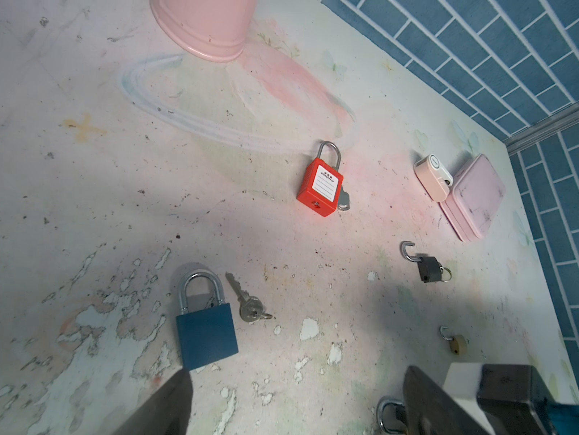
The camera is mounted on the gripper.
Operator: If the red padlock near (320, 187) is pushed straight away from the pink cup, which way does the red padlock near (320, 187) slide in the image, left or right?
Robot: right
Operator: If a scanner moves across this frame right to left, which of the red padlock near (320, 187) or the blue padlock near (205, 328) gets scanned earlier?
Robot: the red padlock
Operator: Flicking between left and right images of a stereo camera here, which would appear to jump less: the red padlock near (320, 187) or the blue padlock near (205, 328)?
Robot: the red padlock
Operator: If the gripper pushed the blue padlock near (205, 328) sideways away from itself, which way would the blue padlock near (205, 328) slide, right or left, from the camera's view?
Robot: left
